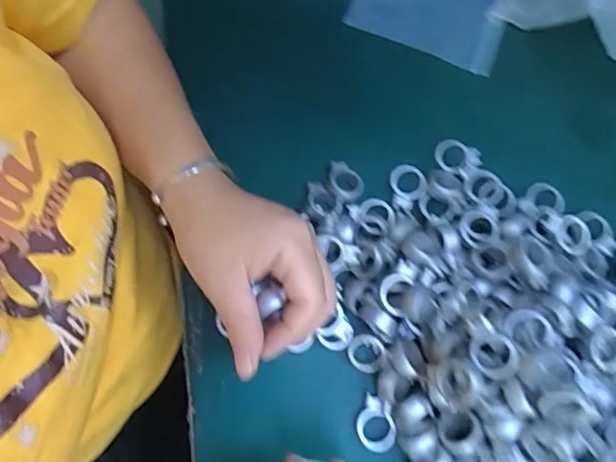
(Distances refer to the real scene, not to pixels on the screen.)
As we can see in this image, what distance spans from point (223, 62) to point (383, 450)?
443 mm

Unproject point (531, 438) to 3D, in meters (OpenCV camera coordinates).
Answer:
(0.132, 0.123, 0.299)

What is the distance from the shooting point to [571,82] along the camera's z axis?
15.90 inches

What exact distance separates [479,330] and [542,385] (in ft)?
0.150

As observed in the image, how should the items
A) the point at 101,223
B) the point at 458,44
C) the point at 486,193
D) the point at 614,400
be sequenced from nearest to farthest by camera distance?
the point at 101,223 < the point at 614,400 < the point at 486,193 < the point at 458,44

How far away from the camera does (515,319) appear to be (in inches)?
12.05

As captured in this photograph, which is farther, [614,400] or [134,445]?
[134,445]

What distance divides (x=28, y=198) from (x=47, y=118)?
39mm

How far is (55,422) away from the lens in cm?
25.6

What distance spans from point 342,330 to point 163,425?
224 mm

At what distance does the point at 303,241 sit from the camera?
26.5cm

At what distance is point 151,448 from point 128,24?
0.362 meters

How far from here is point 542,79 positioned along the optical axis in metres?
0.407

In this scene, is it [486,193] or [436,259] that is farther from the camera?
[486,193]

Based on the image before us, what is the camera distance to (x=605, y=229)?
0.377 meters

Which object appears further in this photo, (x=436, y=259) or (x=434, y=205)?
(x=434, y=205)

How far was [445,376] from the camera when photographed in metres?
0.302

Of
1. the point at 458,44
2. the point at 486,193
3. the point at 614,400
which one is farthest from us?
the point at 458,44

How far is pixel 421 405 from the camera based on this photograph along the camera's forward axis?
323mm

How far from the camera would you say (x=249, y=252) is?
264mm

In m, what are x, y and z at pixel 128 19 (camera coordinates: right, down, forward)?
(-0.116, -0.137, 0.324)

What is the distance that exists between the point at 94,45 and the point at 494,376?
0.303m

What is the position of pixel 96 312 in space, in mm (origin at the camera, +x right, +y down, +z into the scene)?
(-118, 45, 280)
